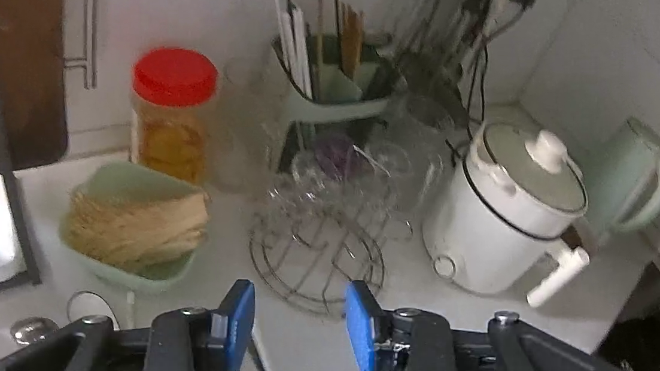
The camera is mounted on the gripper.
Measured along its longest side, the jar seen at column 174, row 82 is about 0.144 m.
